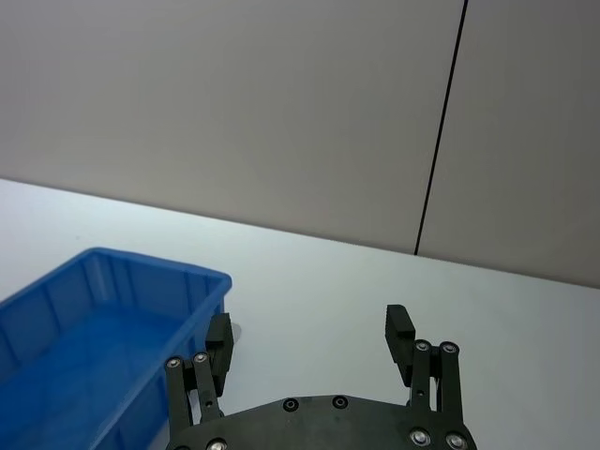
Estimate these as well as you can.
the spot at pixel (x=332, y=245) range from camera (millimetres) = 579
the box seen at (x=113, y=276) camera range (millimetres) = 412
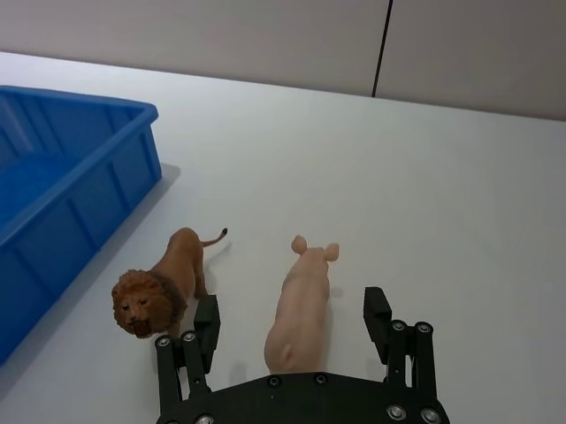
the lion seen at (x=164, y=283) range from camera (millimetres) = 182
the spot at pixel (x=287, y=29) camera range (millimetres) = 468
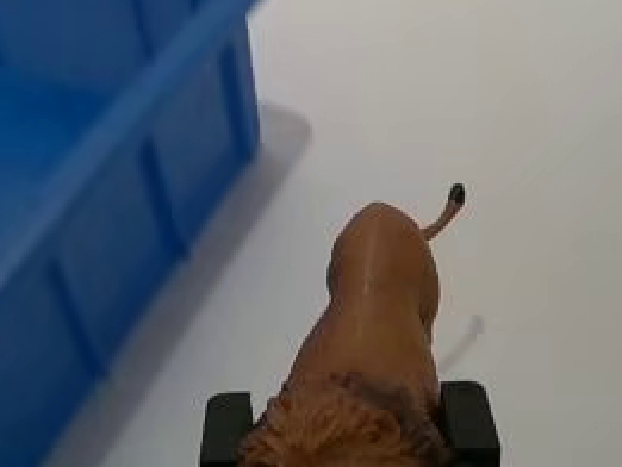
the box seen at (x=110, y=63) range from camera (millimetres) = 337
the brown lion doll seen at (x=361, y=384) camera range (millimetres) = 162
